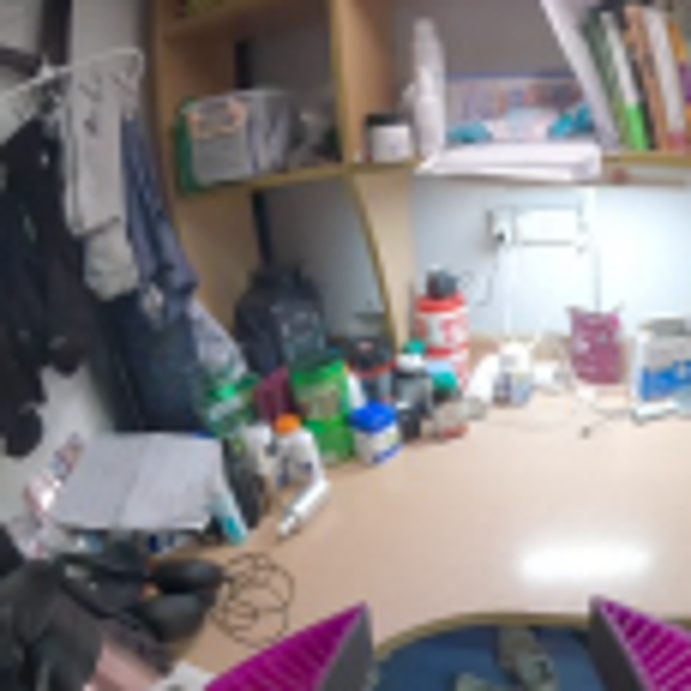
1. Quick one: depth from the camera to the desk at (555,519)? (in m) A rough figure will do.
0.64
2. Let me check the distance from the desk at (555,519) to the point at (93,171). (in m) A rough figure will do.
0.81
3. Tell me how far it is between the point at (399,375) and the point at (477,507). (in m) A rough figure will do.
0.33
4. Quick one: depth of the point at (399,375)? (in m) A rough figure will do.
0.96
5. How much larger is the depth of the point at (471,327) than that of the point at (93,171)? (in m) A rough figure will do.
0.51
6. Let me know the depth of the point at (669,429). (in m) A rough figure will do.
0.76
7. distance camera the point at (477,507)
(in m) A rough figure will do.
0.70
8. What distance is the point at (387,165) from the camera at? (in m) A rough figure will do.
0.77
